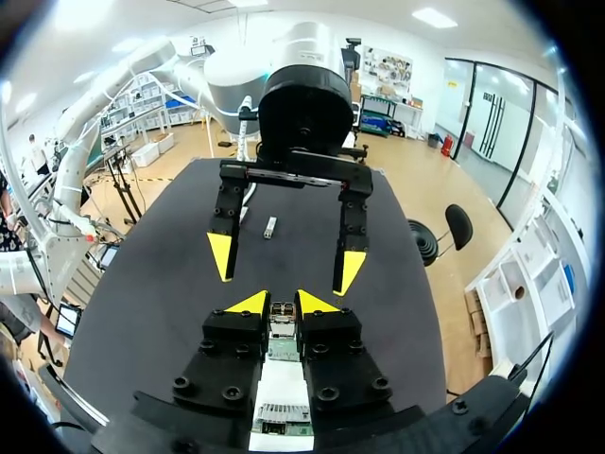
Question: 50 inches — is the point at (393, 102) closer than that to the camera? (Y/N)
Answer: N

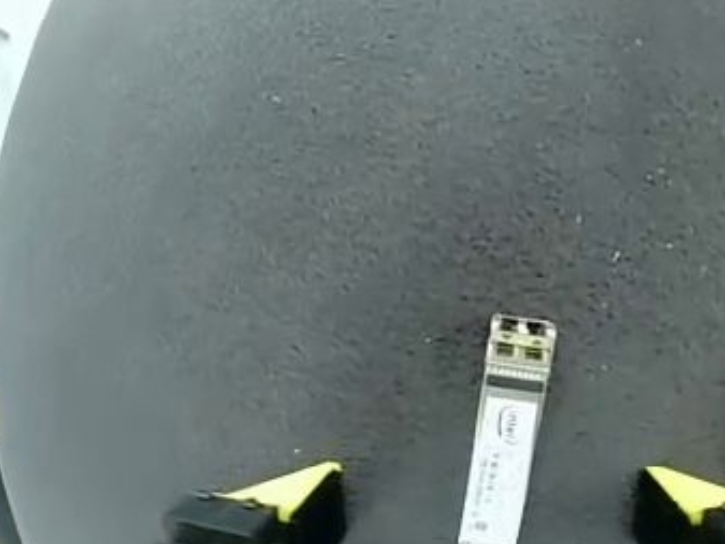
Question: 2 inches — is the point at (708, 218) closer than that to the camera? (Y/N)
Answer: N

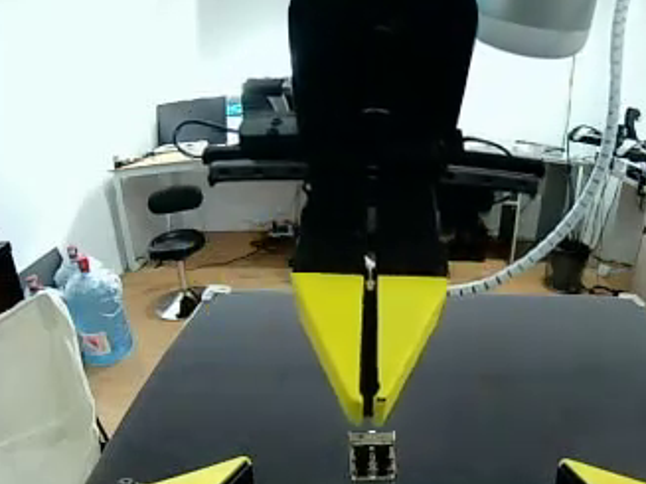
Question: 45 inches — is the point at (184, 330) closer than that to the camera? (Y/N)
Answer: Y

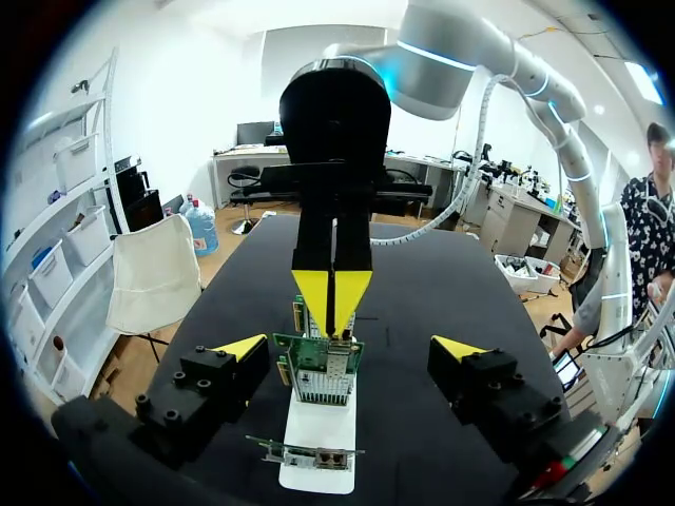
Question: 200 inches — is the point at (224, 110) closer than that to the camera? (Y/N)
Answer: Y

